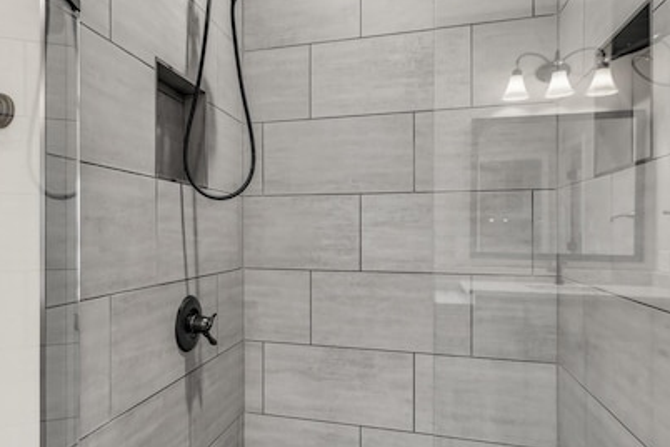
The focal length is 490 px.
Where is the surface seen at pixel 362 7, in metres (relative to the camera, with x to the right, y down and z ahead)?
(0.09, -0.75, 1.79)

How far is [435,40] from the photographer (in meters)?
1.56

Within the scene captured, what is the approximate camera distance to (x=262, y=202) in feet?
6.02

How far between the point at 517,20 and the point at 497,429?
1.09 m

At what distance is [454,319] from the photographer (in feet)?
4.73

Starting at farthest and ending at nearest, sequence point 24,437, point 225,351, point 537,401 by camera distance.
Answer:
point 225,351 > point 537,401 > point 24,437

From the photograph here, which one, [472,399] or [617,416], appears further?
[472,399]

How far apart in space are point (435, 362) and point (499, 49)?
0.88 meters

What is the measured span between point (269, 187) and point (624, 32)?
3.73 ft

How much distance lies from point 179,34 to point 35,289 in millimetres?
869

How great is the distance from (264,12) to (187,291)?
1098 mm

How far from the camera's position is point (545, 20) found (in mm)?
1319

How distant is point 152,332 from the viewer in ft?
3.91

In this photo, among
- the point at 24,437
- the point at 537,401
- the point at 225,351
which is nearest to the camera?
the point at 24,437

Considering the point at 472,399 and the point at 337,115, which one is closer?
the point at 472,399

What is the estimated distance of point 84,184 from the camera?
95 cm

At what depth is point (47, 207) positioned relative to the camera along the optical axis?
2.84 feet

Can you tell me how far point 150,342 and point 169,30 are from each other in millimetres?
842

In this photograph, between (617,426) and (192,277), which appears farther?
(192,277)

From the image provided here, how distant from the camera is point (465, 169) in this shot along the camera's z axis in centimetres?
144

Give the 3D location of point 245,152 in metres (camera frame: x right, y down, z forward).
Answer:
(-0.34, -0.26, 1.84)

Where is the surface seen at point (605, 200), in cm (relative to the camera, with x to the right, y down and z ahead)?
(59, -5, 116)

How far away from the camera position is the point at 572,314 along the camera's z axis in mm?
1271
